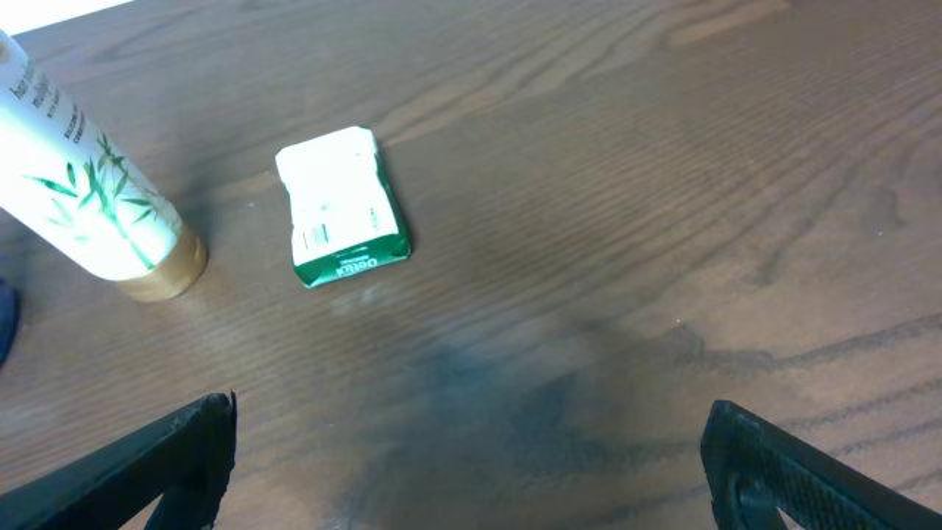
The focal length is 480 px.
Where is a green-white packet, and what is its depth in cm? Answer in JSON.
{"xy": [348, 234], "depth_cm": 23.4}
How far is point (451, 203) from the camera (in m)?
0.272
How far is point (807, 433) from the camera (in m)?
0.183
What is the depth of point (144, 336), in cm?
24.6
